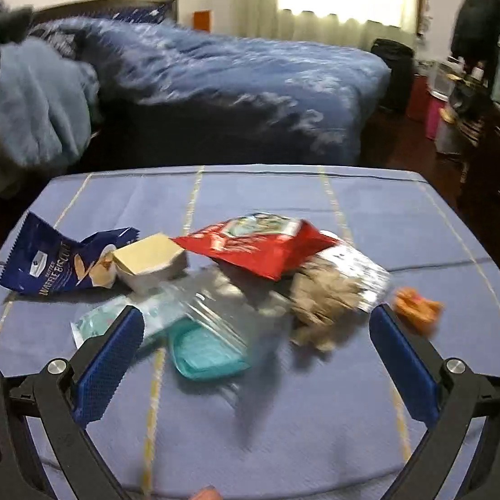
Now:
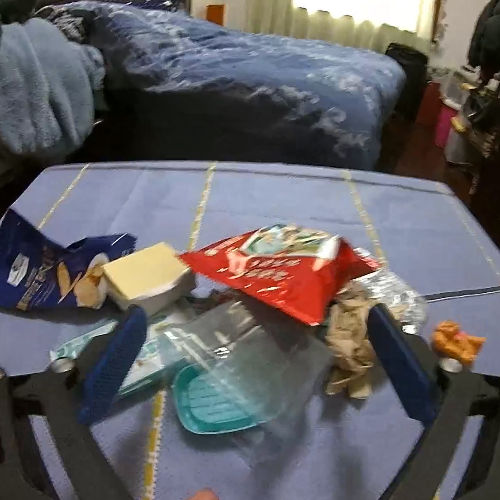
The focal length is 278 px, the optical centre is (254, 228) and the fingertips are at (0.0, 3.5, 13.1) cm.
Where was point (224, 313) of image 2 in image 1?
[208, 280]
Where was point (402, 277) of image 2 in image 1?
[366, 254]
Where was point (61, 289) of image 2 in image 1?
[77, 275]
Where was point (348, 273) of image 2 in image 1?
[309, 247]
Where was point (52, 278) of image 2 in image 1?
[69, 267]
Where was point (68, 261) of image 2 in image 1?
[82, 253]
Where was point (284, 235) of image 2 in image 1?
[257, 221]
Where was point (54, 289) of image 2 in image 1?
[72, 276]
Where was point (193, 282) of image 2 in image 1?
[186, 261]
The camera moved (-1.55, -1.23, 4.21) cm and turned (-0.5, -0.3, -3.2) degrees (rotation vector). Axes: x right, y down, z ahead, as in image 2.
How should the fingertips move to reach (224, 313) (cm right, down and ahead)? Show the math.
Match in image 1: (208, 280)
Lens distortion: small
Without the rotation = (208, 280) rotated by (0.5, 0.3, 3.2) degrees = (207, 275)
Shift in y = 275 - 313 = -38 px
Pixels from centre = 275 - 228 = 47 px
Depth = (focal length · move down - pixels from centre · move ahead) / shift = (278 · (-1.23) - 47 · 4.21) / (-38) = (-341.94 - 197.87) / (-38) = -539.81 / (-38) = 14.2 cm
Right of the camera ≈ -1.6 cm
Down from the camera ≈ 4.5 cm
Offset = (right, down, depth) - fingertips = (-1.6, 4.5, 14.2) - (0.0, 3.5, 13.1) = (-1.6, 1.0, 1.1) cm
Would the fingertips close on that exact spot? maybe
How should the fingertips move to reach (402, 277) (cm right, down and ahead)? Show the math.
Match in image 1: (366, 254)
Lens distortion: too large to triangulate
Depth ≈ 20.3 cm
Right of the camera ≈ 12.2 cm
Down from the camera ≈ 4.1 cm
Offset = (right, down, depth) - fingertips = (12.2, 4.1, 20.3) - (0.0, 3.5, 13.1) = (12.2, 0.6, 7.2) cm
Would the fingertips close on that exact spot? no
